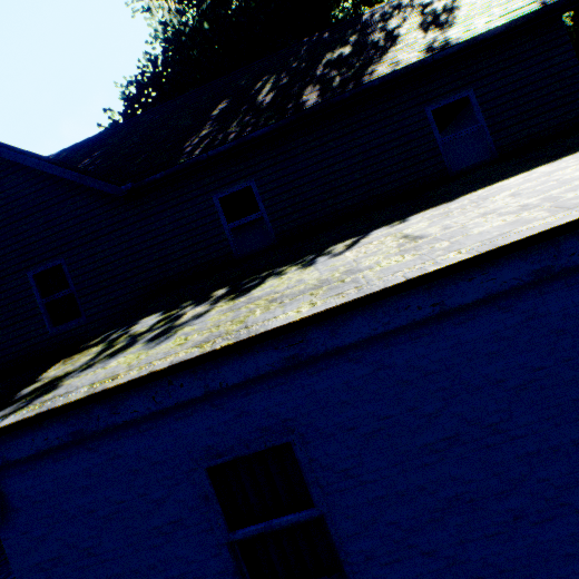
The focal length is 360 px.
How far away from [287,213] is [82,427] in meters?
5.86

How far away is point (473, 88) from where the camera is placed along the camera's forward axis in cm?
746

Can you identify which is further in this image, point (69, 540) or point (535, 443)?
point (69, 540)

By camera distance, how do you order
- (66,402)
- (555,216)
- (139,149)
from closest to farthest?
(555,216) → (66,402) → (139,149)

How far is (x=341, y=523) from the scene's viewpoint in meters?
3.22

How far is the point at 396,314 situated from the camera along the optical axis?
2967 millimetres

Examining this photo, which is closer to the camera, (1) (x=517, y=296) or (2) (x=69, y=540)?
(1) (x=517, y=296)

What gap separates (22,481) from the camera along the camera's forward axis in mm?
3413

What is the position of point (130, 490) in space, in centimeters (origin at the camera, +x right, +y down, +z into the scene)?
(-147, 185, 334)

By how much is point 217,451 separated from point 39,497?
182 centimetres

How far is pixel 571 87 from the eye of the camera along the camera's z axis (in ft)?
24.0

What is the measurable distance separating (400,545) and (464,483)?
77 cm

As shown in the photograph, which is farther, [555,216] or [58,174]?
[58,174]

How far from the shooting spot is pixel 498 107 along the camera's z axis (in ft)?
24.5

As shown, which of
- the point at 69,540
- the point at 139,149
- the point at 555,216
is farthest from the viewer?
the point at 139,149

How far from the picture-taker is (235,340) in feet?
9.90

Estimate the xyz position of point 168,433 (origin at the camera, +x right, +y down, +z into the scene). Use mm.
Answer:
(-1099, 1299, 3263)

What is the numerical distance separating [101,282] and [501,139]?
950 cm

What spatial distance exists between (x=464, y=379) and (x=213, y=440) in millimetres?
2223

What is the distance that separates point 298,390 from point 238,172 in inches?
240

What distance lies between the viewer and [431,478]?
3.12m

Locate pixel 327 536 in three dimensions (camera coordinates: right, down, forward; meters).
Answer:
(0.33, 2.17, 3.28)

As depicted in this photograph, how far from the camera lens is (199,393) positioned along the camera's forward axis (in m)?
3.15
